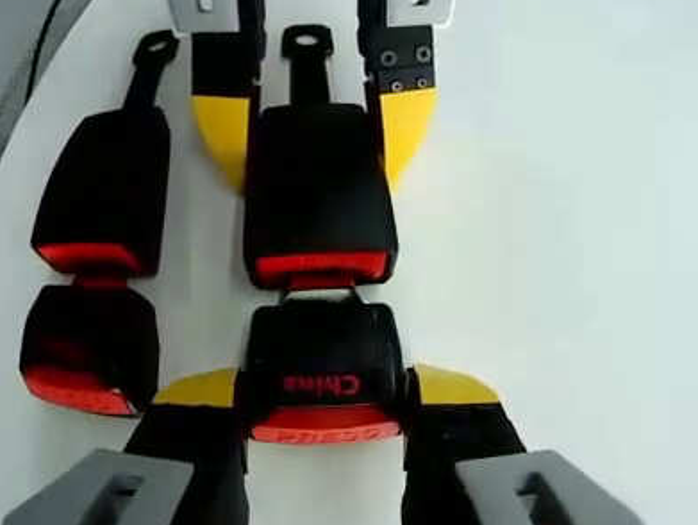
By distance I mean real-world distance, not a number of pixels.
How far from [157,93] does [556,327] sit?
22.3 centimetres

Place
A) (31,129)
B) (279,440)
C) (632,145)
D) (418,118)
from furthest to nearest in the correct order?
(632,145) → (31,129) → (418,118) → (279,440)

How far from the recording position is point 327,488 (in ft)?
0.390

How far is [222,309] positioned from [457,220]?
0.105 meters

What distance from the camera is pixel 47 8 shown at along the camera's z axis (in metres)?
0.166

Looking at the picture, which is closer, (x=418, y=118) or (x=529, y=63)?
(x=418, y=118)

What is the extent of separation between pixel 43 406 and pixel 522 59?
12.85 inches

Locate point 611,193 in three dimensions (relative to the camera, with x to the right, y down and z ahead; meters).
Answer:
(0.154, -0.034, 0.180)

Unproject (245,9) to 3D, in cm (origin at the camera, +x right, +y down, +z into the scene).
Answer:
(-3.0, -7.5, 9.1)

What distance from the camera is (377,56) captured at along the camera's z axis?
0.110 m

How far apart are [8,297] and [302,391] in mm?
145

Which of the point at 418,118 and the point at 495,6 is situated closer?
the point at 418,118

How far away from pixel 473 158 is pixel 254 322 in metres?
0.128

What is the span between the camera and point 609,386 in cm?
14.1

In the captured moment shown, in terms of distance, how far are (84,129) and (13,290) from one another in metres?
0.084

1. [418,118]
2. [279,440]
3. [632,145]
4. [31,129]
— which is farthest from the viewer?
[632,145]

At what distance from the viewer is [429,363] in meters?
0.139

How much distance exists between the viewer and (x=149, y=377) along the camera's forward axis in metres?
0.111

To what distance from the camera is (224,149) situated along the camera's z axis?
4.86 inches

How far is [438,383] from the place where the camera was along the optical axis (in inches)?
3.96

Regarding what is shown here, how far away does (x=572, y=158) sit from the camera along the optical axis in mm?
184

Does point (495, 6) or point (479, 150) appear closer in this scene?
point (479, 150)

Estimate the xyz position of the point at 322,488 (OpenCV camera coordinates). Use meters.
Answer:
(-0.007, 0.082, 0.119)
